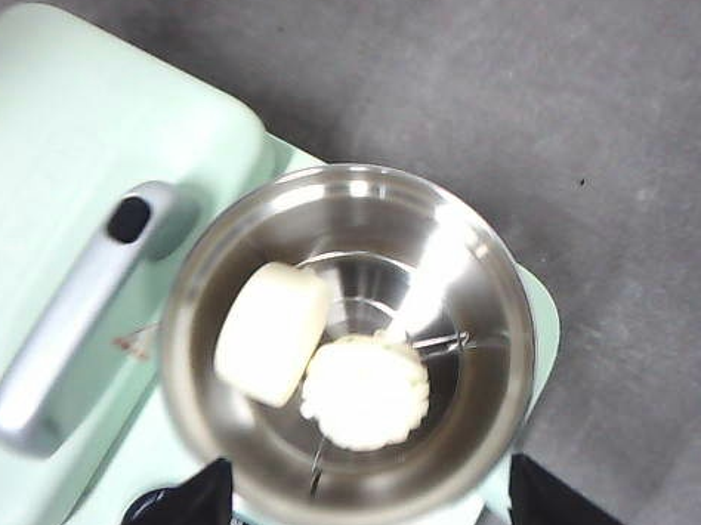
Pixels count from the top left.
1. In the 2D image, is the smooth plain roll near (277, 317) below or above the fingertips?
In the 2D image, the smooth plain roll near (277, 317) is above the fingertips.
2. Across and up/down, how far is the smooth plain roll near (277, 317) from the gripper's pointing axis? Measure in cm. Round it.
You'd move 4 cm left and 3 cm down.
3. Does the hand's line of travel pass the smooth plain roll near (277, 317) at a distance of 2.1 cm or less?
No.
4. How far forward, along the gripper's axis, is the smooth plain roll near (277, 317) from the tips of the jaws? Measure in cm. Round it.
16 cm in the pointing direction.
